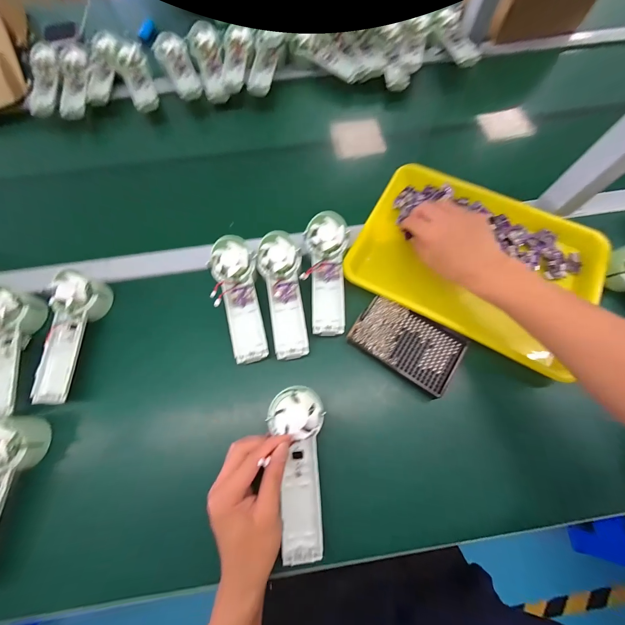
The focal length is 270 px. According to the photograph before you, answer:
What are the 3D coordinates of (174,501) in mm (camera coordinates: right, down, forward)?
(-247, 338, 489)

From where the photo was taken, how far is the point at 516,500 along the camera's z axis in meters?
0.344

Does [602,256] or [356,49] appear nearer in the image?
[602,256]

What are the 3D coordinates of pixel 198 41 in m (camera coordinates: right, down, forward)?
(-0.227, -0.540, 0.547)

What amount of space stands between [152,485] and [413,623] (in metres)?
0.423

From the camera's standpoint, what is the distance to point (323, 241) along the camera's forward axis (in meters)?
0.394

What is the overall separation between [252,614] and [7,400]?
37.8 cm

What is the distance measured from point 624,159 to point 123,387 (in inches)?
30.23

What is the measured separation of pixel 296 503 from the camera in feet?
1.011

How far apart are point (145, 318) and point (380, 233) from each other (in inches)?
16.23

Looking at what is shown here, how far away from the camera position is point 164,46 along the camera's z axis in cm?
53.9

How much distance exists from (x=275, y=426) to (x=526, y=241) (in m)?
0.455

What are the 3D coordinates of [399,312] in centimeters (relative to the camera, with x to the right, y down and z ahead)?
(12.3, 0.0, 38.6)

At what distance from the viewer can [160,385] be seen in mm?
491

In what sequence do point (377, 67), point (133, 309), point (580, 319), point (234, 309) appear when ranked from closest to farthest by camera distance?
point (580, 319)
point (234, 309)
point (133, 309)
point (377, 67)

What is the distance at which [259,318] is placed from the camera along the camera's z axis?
380 mm

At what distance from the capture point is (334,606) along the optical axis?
32.2cm

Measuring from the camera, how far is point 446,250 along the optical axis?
0.342 metres

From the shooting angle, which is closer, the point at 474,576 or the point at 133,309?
the point at 474,576

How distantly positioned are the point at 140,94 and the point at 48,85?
17.6 centimetres

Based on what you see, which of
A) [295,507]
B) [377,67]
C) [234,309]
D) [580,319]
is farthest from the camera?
[377,67]

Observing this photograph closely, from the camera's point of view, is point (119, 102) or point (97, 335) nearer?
point (97, 335)

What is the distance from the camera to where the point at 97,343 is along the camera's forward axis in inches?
15.58
